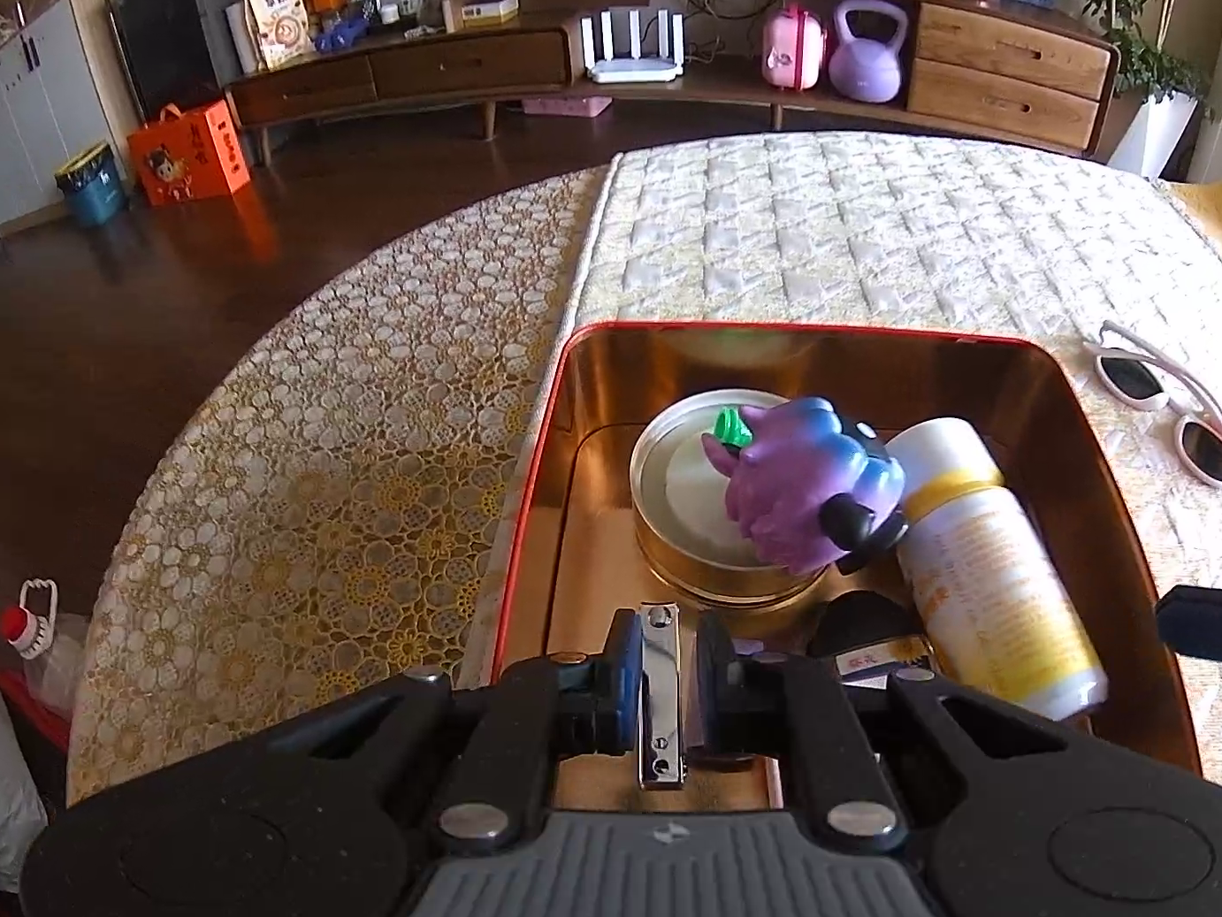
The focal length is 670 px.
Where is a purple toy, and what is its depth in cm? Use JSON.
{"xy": [815, 486], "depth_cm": 16.6}
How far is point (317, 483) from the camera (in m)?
0.271
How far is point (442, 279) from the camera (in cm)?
36.8
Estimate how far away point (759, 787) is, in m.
0.180
